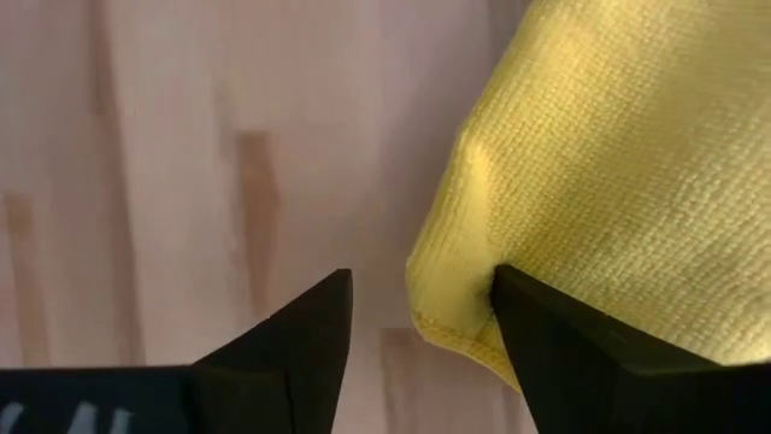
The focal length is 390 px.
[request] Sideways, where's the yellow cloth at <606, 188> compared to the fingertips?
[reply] It's 3.9 centimetres to the right.
